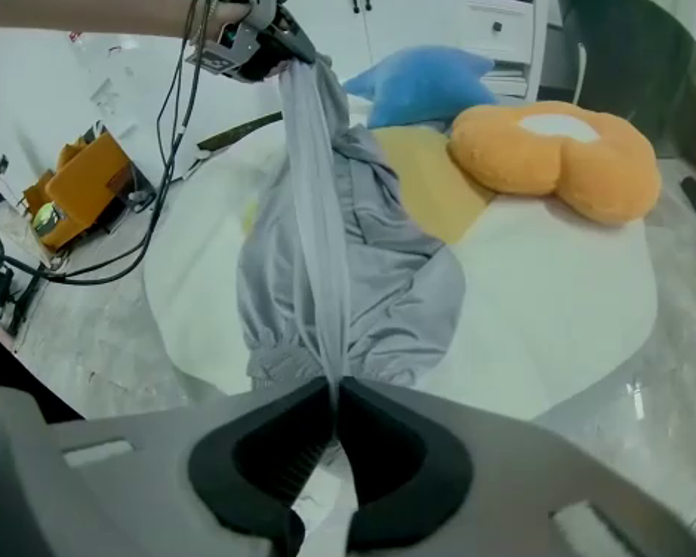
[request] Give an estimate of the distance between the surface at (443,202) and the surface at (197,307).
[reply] Looks like 34.9 centimetres.
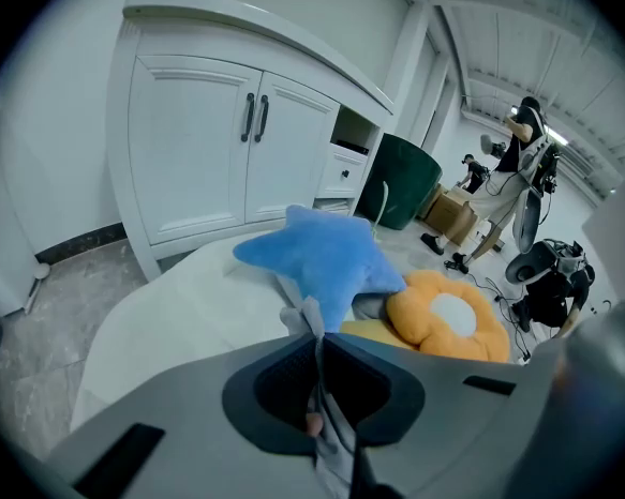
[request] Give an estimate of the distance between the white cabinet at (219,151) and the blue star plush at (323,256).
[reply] Looks like 36.0 centimetres.
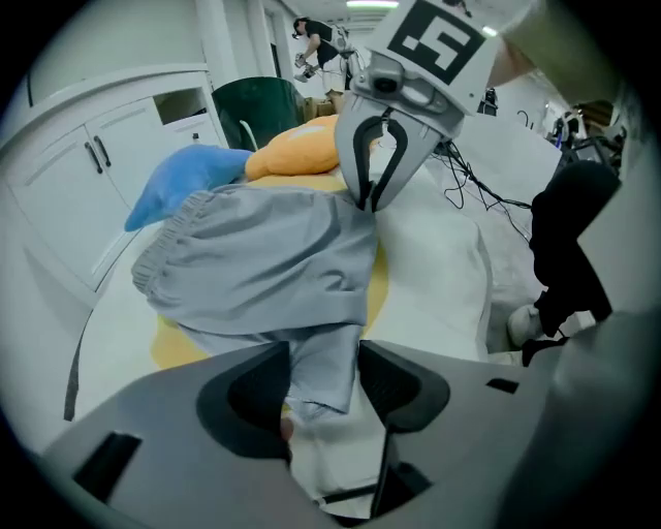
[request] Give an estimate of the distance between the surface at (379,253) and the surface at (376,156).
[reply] Looks like 25.3 centimetres.
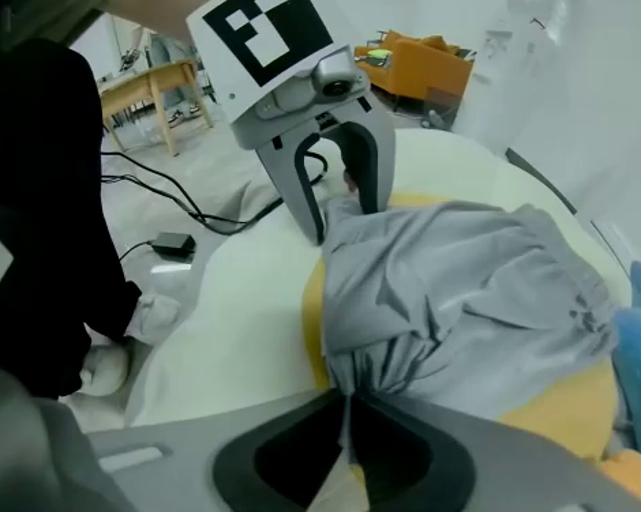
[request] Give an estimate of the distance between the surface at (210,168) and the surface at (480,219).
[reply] Looks like 93.7 centimetres.
